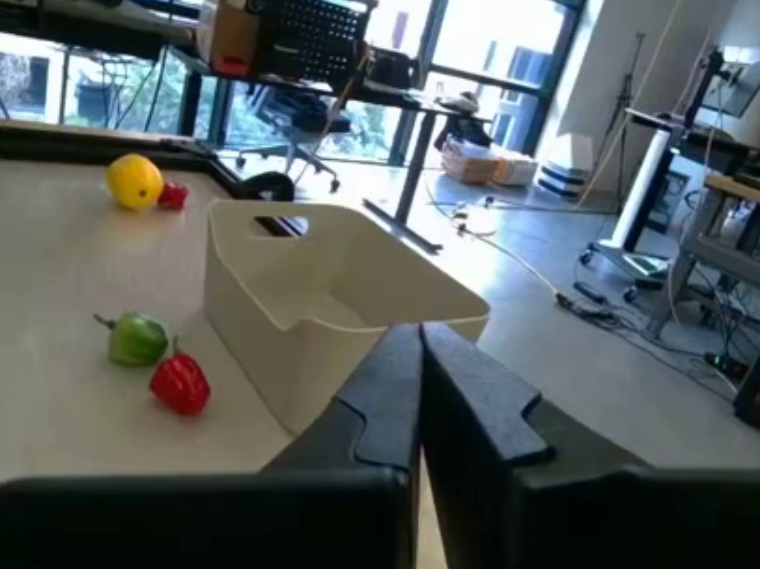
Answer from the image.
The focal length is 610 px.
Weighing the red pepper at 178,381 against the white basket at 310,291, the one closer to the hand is the red pepper.
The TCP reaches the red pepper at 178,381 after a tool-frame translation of 12.0 cm left, 13.9 cm down and 19.9 cm forward.
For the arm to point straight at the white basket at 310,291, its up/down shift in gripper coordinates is 17.0 cm down.
